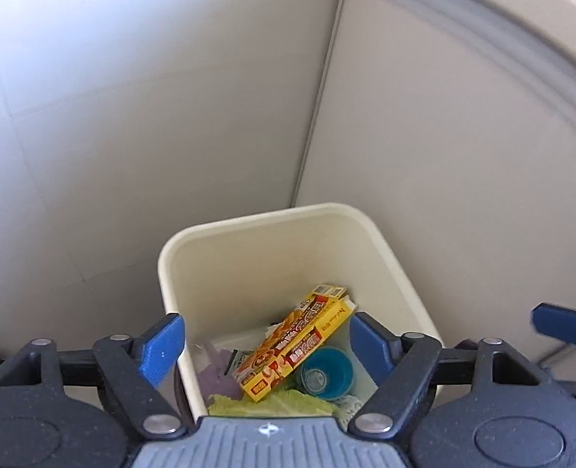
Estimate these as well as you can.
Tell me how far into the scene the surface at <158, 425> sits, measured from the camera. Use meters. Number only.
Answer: 0.064
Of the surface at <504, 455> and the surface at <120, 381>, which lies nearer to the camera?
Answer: surface at <504, 455>
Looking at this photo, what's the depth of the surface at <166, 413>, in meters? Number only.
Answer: 0.068
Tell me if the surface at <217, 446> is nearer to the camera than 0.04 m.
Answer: No.
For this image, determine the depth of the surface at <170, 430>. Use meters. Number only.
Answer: 0.064
